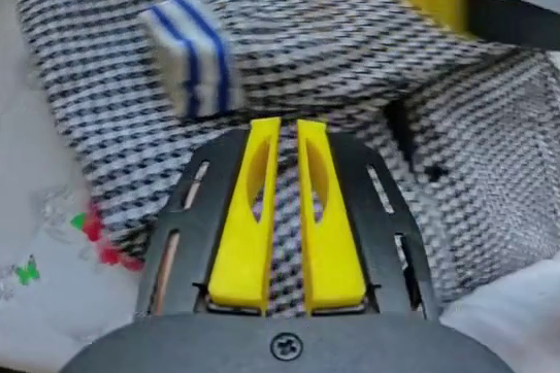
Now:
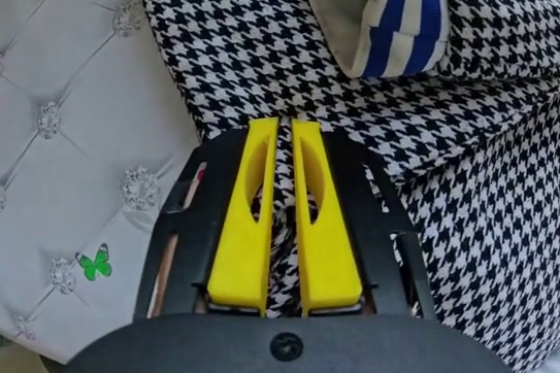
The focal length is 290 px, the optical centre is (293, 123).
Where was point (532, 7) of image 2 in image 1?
[317, 50]
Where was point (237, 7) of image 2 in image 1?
[100, 68]
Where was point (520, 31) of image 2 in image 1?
[304, 72]
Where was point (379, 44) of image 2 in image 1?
[193, 94]
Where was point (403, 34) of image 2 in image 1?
[205, 85]
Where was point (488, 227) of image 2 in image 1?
hidden
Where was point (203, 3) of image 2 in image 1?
[76, 66]
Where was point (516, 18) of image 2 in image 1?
[296, 62]
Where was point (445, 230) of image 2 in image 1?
hidden
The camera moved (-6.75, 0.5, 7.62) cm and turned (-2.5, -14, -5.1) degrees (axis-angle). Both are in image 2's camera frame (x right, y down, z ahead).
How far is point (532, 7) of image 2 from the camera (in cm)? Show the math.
Same point in image 1: (317, 50)
Lens distortion: too large to triangulate
Depth: about 13.5 cm
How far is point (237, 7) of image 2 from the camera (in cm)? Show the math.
Same point in image 1: (100, 68)
Lens distortion: too large to triangulate
Depth: about 17.3 cm
